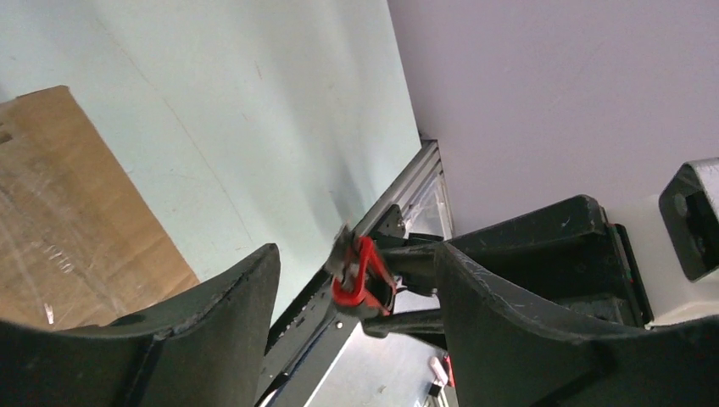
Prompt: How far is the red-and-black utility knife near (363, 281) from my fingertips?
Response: 0.7 in, roughly.

